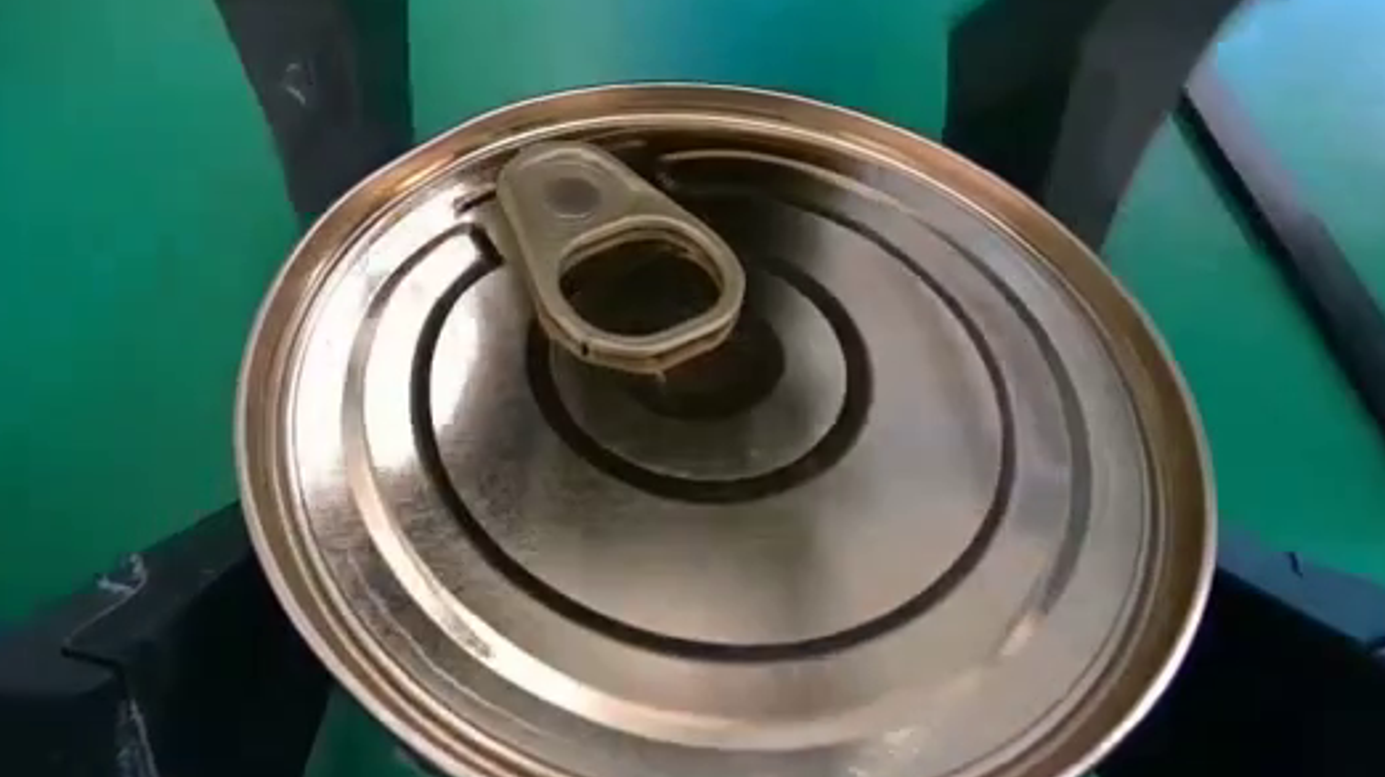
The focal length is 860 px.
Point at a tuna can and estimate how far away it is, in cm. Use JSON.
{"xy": [720, 452], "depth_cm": 7.9}
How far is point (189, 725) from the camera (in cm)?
6.6
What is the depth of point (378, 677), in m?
0.07
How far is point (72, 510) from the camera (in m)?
0.13
